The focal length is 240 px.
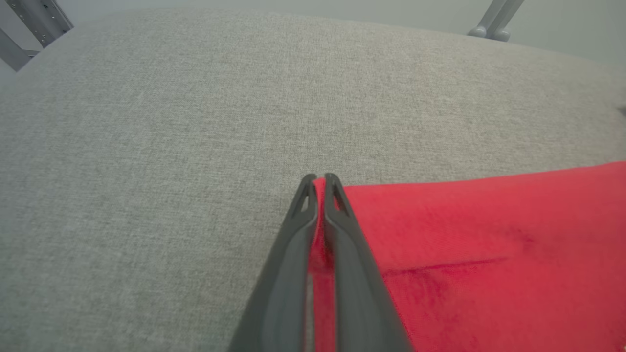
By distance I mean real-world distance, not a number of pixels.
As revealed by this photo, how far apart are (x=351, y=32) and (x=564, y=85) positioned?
202 mm

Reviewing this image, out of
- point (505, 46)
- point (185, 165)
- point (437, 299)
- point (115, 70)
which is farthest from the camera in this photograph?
point (505, 46)

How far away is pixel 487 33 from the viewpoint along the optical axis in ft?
1.773

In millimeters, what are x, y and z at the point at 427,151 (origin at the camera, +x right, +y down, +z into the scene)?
(71, -9, 151)

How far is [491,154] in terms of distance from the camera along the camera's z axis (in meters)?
0.153

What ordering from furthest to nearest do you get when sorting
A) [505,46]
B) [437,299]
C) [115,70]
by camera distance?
[505,46], [115,70], [437,299]

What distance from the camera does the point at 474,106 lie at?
0.581 ft

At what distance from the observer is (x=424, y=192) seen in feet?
0.435

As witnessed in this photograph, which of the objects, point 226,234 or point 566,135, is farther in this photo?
point 566,135

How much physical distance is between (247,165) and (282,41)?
0.130 m

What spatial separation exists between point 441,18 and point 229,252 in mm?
633

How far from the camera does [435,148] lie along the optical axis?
15.2cm

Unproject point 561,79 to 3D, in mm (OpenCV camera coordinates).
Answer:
(232, -81, 214)

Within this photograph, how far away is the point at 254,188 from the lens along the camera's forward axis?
13.0 cm

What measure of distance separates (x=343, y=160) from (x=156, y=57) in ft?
0.571

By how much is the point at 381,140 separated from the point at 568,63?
26.1 cm

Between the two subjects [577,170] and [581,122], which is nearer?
[577,170]

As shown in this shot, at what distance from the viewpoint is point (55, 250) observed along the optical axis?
0.358 ft

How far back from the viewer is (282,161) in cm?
14.0

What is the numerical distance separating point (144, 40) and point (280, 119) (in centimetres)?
15.7

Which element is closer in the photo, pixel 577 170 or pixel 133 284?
pixel 133 284

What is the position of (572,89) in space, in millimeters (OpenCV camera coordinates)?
(235, -70, 207)

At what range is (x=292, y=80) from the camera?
0.179 metres
